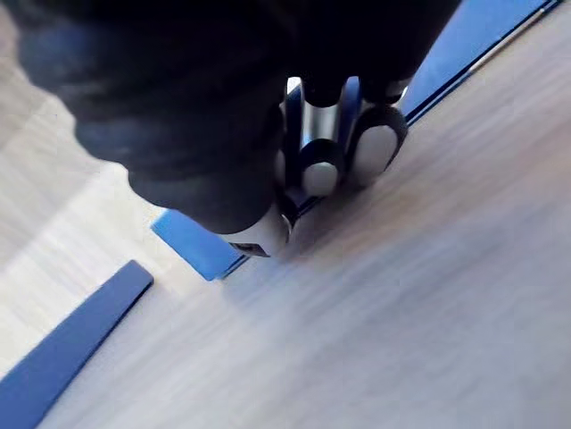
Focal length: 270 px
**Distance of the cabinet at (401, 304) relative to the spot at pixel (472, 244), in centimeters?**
Roughly 2.2 cm

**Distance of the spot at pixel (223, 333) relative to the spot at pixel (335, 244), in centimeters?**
Roughly 6.6 cm

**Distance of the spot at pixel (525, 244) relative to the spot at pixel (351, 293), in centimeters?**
Roughly 4.3 cm

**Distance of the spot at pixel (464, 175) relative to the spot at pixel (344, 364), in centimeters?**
Roughly 7.2 cm

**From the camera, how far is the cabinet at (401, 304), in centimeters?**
Roughly 6.6 cm

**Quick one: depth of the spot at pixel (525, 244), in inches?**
Roughly 2.2 in

